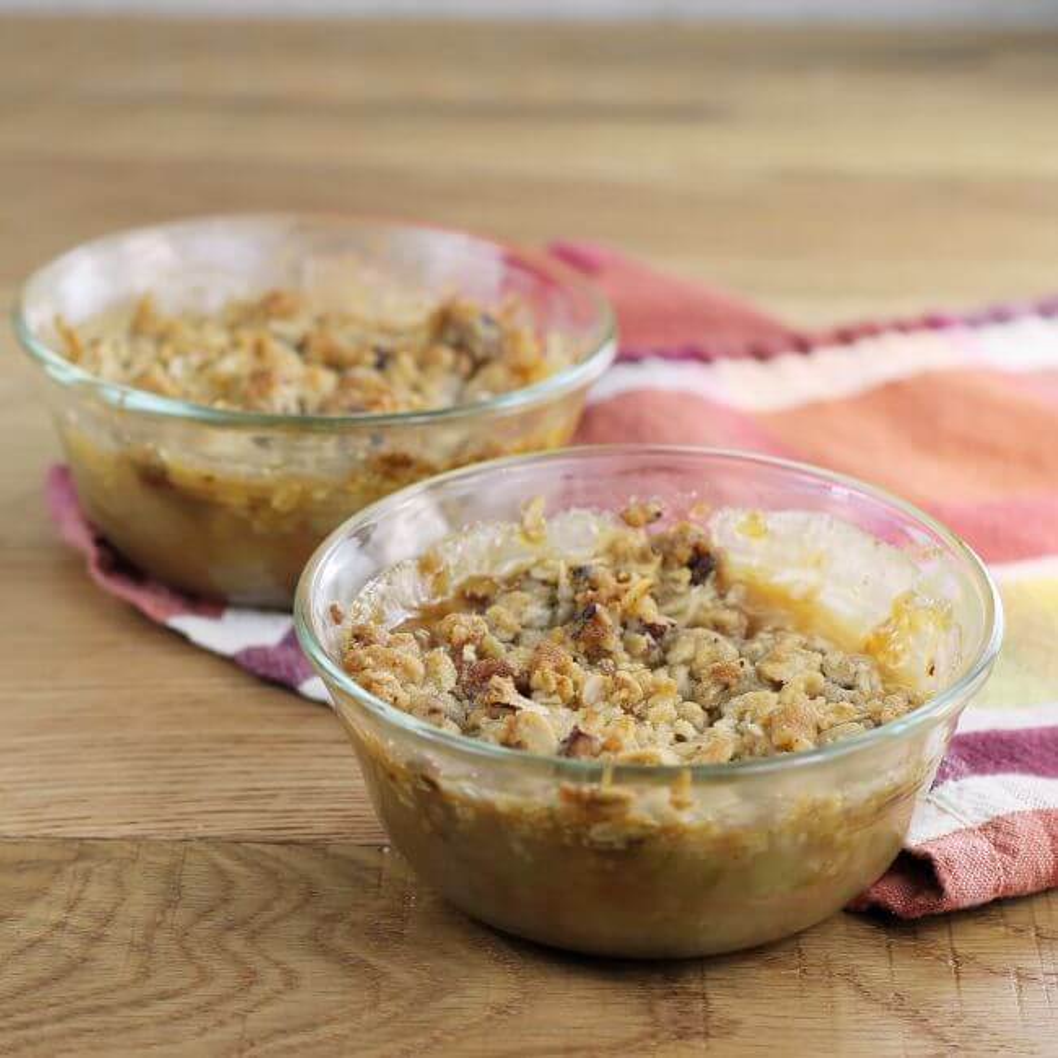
[request] The dessert in bowl located at x=647, y=686 — how wide is it in reality (inches)?
[reply] 3.9 inches.
[request] Measured side to side, is the clear glass custard cup located at x=647, y=813 larger than 2 inches? Answer yes or no.
[reply] Yes.
[request] Longest visible extent of the bowl rim located at x=660, y=772 (inches)?
[reply] 4.0 inches.
[request] Guess the length of the oat topping located at x=622, y=658. Answer in inches.
[reply] 3.5 inches.
